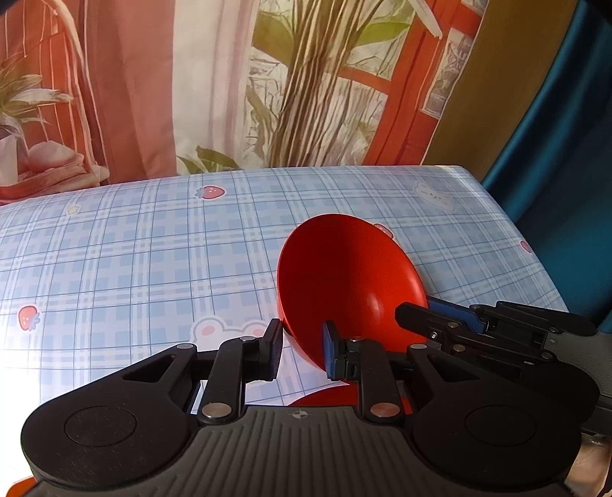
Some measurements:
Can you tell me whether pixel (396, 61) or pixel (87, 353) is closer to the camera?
pixel (87, 353)
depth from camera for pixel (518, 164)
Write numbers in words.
forty-six centimetres
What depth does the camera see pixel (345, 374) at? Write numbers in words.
ten centimetres
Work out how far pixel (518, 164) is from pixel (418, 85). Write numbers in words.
thirty-three centimetres
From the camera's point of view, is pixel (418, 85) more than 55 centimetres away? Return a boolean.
false
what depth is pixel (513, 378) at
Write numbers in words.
ten centimetres
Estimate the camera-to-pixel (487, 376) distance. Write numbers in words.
seven centimetres
